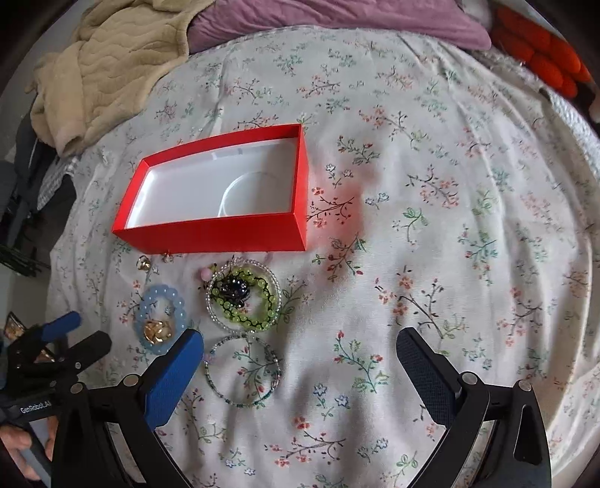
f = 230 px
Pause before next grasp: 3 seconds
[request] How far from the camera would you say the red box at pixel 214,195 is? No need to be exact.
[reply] 180 mm.
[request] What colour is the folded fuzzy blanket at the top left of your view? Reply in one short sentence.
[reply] The fuzzy blanket is beige.
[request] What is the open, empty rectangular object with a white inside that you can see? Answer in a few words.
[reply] A red box
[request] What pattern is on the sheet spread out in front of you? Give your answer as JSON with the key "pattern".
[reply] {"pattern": "floral"}
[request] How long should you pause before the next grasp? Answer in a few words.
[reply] 3 seconds
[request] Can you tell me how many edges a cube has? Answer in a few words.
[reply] 12 edges
